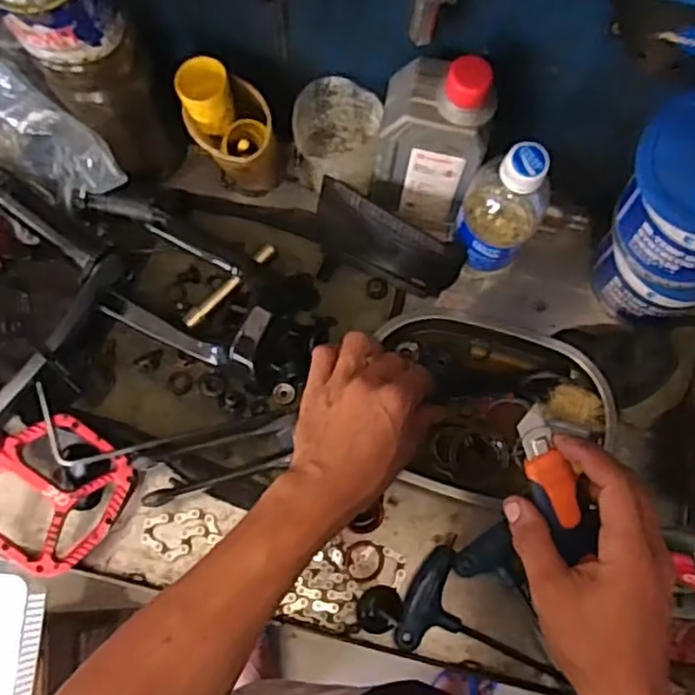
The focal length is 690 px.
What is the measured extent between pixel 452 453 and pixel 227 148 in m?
0.32

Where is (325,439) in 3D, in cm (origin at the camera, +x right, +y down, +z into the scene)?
(-1.4, 6.8, 48.3)

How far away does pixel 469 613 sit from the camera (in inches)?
21.70

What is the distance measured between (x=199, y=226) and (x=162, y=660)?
1.207 feet

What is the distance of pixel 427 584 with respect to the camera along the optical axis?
0.54 meters

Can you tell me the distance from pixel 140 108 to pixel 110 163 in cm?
5.1

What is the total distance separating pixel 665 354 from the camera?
1.835ft

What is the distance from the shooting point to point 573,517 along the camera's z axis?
0.41m

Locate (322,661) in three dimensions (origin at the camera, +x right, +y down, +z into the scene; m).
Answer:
(-0.045, 0.603, 1.261)

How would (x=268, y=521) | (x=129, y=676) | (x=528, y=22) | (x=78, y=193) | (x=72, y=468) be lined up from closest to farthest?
1. (x=129, y=676)
2. (x=268, y=521)
3. (x=528, y=22)
4. (x=72, y=468)
5. (x=78, y=193)

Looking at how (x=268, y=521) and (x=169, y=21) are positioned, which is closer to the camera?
(x=268, y=521)

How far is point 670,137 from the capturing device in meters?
0.47

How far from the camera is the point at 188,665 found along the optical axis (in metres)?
0.38

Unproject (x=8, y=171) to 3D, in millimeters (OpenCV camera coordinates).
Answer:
(-284, -142, 614)

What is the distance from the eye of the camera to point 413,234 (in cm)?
57.0

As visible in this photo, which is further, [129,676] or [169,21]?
[169,21]

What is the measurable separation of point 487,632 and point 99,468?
13.56 inches

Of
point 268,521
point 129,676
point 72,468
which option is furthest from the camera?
point 72,468

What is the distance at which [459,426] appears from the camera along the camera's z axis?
23.17 inches

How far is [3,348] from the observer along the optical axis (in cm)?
57.2

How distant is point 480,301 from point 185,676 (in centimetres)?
40.3

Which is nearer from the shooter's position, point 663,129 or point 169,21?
point 663,129

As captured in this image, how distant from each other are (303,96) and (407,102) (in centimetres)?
11.2
